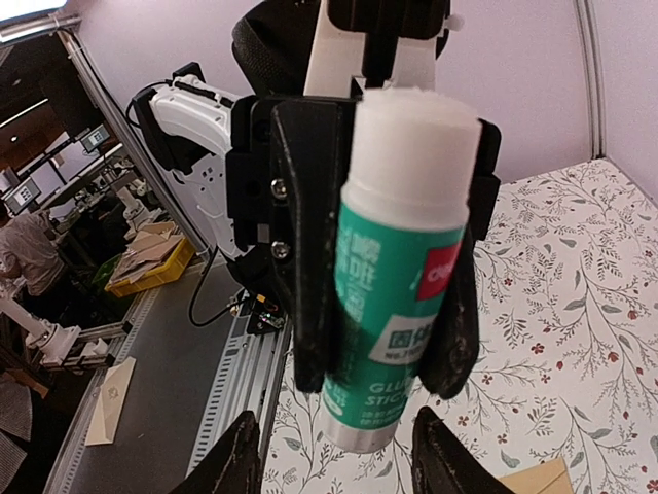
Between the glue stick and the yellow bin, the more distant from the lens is the yellow bin.
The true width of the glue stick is 18 mm.
